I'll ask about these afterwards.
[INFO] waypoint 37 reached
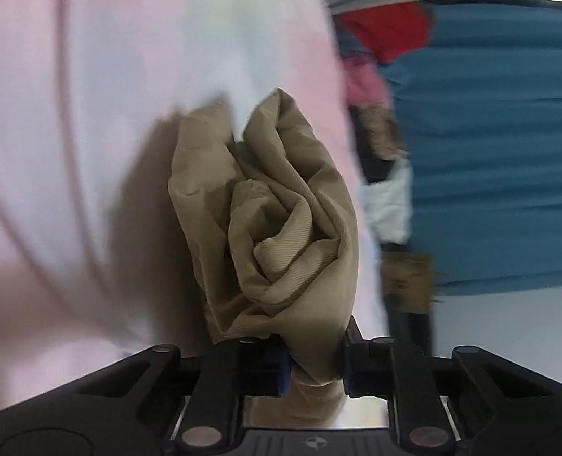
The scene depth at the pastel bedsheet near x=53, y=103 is 0.130m.
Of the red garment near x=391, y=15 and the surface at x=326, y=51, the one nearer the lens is the surface at x=326, y=51.
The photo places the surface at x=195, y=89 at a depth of 0.223m.
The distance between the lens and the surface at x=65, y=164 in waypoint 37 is 0.137m.
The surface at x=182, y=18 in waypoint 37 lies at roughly 0.206m from the camera.
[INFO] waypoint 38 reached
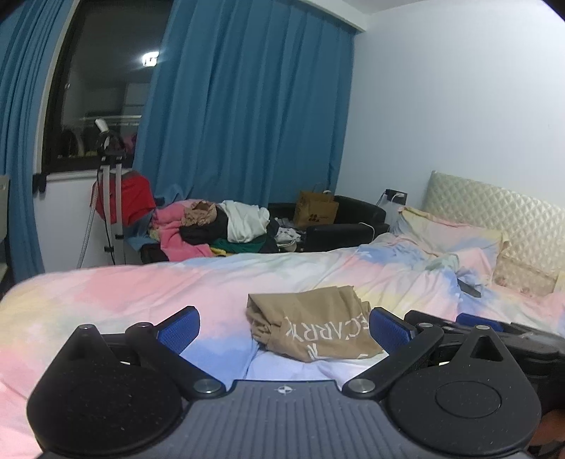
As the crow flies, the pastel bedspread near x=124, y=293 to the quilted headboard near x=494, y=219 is 1.603m.
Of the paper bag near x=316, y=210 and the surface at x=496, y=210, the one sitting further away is the paper bag near x=316, y=210.
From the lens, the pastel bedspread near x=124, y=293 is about 0.522m away.
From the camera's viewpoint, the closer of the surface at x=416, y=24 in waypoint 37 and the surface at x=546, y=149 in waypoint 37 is the surface at x=416, y=24 in waypoint 37.
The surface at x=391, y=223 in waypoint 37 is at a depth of 1.312m.
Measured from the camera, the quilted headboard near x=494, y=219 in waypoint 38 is 1.070m away.
